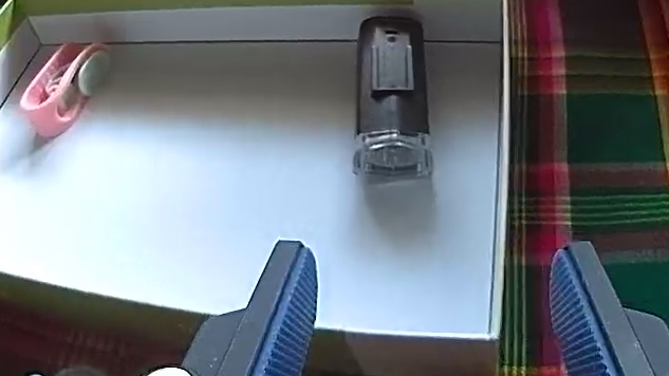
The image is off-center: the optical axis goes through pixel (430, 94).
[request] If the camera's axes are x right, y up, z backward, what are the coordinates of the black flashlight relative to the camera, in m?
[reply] (-0.011, -0.004, -0.221)
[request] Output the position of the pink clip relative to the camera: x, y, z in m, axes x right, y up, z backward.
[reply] (-0.158, 0.002, -0.248)
